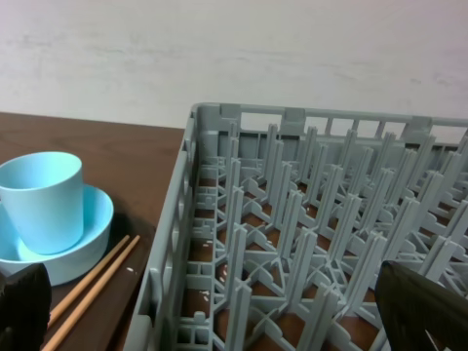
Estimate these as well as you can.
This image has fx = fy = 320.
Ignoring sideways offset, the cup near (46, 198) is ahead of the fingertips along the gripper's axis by 16.7 centimetres.
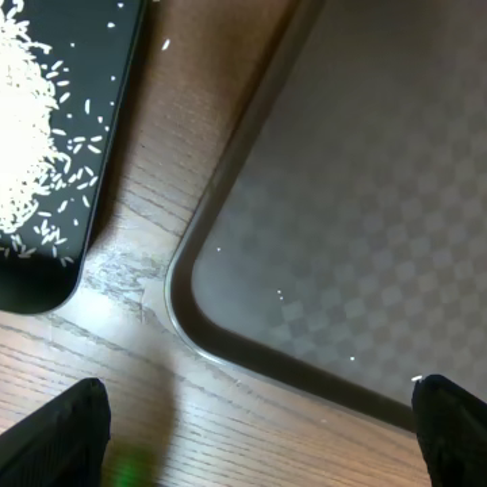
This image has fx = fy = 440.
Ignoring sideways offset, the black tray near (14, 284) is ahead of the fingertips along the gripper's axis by 12.8 centimetres.
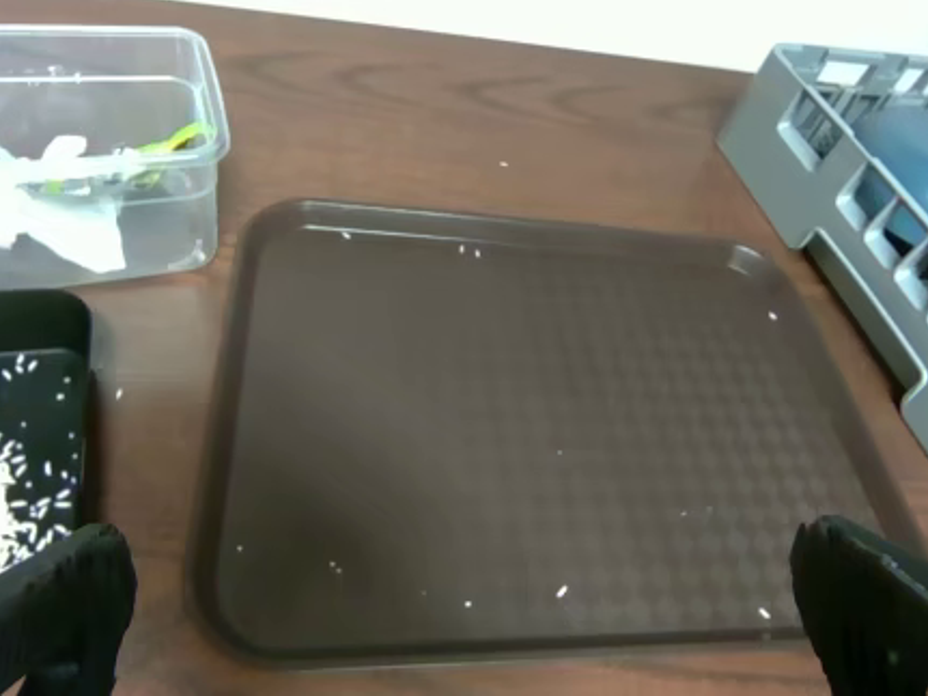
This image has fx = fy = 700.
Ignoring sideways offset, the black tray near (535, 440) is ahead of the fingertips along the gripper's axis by 26.7 centimetres.
